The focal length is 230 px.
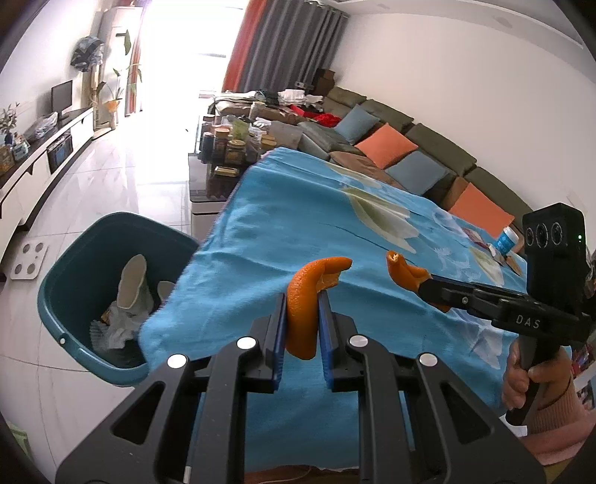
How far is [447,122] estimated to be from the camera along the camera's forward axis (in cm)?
150.9

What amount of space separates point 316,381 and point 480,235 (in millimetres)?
562

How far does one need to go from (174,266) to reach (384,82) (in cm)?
280.2

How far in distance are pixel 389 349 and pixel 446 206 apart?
1568 millimetres

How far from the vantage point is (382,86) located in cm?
207.6

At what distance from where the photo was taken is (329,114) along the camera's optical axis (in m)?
2.28

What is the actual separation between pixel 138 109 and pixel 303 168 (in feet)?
11.59

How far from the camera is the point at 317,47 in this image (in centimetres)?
253.6

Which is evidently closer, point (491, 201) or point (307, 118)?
point (491, 201)

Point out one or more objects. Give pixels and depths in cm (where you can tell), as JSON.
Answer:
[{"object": "teal bin", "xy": [71, 276]}, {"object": "blue cup", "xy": [507, 240]}, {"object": "cluttered low table", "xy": [238, 142], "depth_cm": 95.1}]

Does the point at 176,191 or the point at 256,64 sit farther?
the point at 256,64

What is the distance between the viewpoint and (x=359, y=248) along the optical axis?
240 mm

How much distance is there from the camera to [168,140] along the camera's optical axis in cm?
190.7

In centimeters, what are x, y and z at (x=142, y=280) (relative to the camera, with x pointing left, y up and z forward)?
(21.1, -5.4, 25.0)

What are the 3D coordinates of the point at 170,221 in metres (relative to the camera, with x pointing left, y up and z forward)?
(0.740, 0.103, 1.160)

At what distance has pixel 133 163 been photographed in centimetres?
146.4

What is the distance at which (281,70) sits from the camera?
8.792 feet

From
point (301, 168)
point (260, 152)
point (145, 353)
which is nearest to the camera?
point (145, 353)
